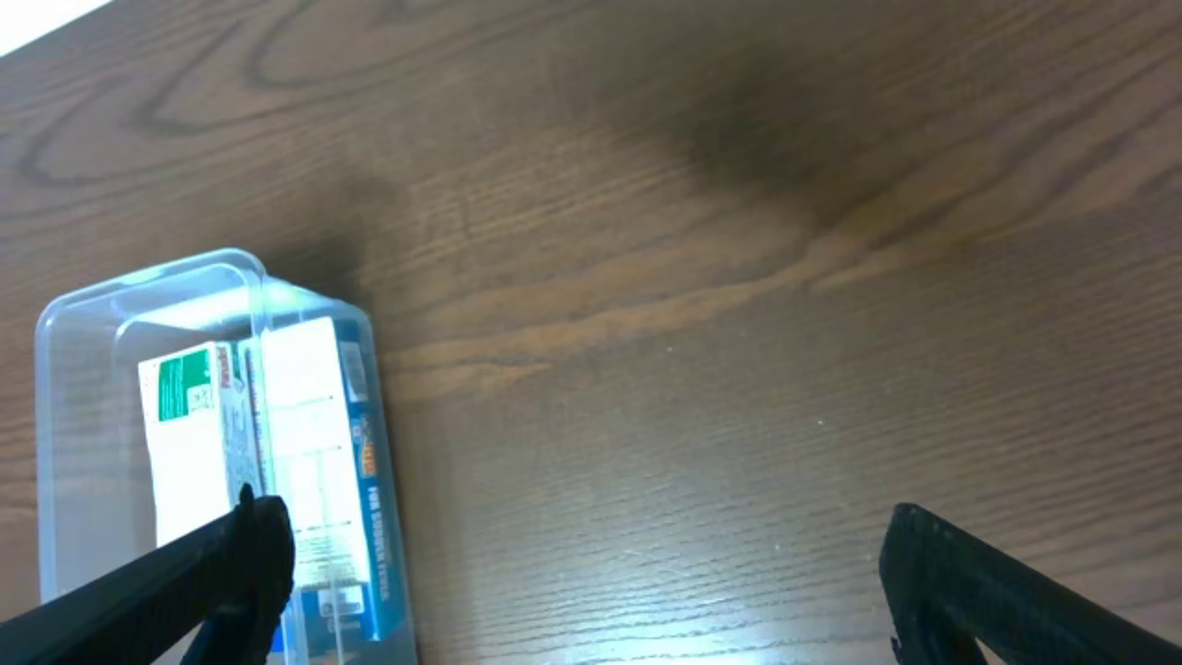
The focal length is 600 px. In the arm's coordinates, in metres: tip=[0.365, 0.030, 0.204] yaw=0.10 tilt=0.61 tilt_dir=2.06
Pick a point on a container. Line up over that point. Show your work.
Container: at (204, 298)
Going straight down, the gripper lands at: (696, 454)
Gap right in the picture ≈ -0.236 m
Gap up in the picture ≈ 0.076 m
Picture right, in the arm's axes = (cos(yaw), sin(yaw)) = (cos(0.10), sin(0.10)) = (0.995, 0.100)
Picture up, in the arm's axes = (-sin(yaw), cos(yaw)) = (-0.100, 0.995)
Move = gap right * picture right + gap up * picture up = -0.236 * (0.995, 0.100) + 0.076 * (-0.100, 0.995) = (-0.242, 0.052) m
New position = tip + move = (0.365, 0.030) + (-0.242, 0.052) = (0.123, 0.082) m
Length of the move = sqrt((-0.242)^2 + 0.052^2) = 0.248 m
Lined up to begin with (within 0.02 m)? 0.248 >= 0.02, so no
